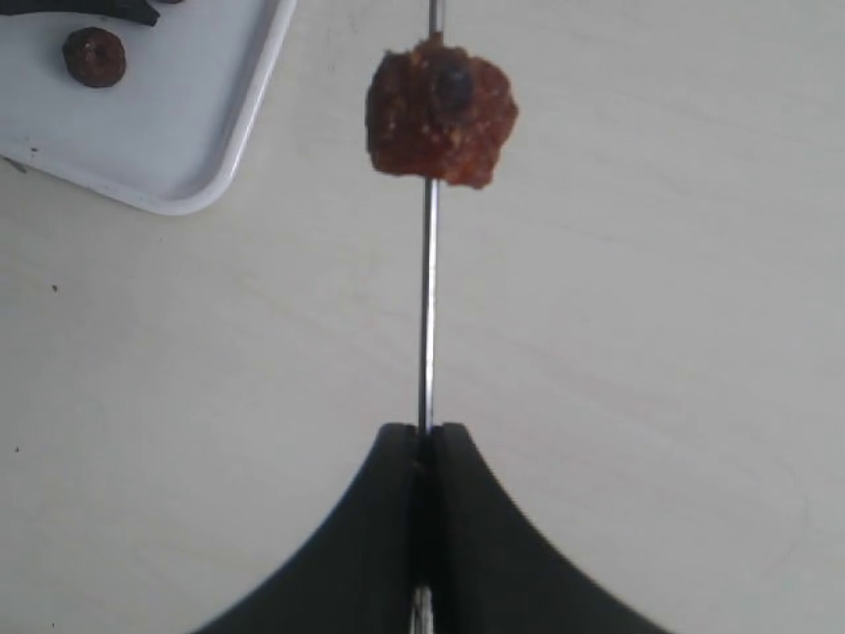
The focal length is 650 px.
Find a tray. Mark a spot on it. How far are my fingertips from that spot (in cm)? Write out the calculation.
Where the fingertips would meet: pixel (417, 466), depth ≈ 12.0 cm
Tray: pixel (153, 141), depth ≈ 30.0 cm
Ahead = object depth − fingertip depth = 30.0 − 12.0 = 18.0 cm
Right of the fingertips ≈ -12.1 cm
Down from the fingertips ≈ -10.1 cm
Total distance = √(ahead² + right² + down²) = √(18.0² + (-12.1)² + (-10.1)²) = 23.9 cm
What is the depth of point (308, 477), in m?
0.286
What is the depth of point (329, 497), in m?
0.285
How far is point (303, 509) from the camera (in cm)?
28.7
